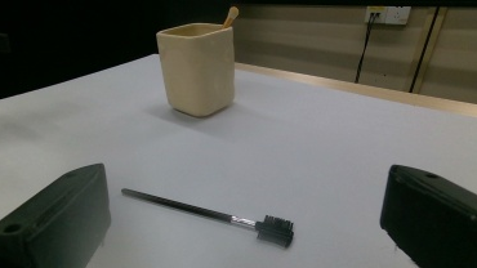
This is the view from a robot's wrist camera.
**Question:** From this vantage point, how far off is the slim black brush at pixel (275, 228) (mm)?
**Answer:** Around 216mm.

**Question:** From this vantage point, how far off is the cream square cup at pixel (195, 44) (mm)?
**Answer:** Around 332mm.

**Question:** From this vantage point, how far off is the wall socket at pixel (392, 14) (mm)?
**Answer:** Around 1177mm.

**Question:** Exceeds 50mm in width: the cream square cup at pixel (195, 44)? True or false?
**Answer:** True.

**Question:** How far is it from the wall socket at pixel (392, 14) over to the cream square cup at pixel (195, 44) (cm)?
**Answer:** Around 123.3cm.

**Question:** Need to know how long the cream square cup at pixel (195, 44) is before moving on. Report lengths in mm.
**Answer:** Around 139mm.

